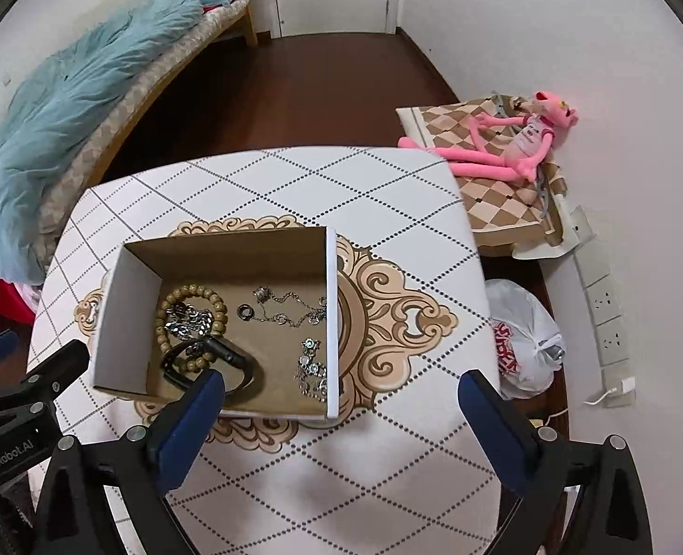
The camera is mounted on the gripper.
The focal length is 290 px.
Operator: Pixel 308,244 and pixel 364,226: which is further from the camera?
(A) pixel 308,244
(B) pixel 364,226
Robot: B
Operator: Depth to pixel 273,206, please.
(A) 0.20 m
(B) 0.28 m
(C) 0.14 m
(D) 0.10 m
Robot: B
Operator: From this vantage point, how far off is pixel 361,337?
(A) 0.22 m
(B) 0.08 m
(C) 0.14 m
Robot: A
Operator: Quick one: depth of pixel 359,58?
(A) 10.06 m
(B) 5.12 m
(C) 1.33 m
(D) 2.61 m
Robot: C
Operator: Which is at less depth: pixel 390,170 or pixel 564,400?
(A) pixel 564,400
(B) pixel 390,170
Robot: B
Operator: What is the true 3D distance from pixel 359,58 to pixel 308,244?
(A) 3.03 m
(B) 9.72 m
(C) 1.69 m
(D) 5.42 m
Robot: C
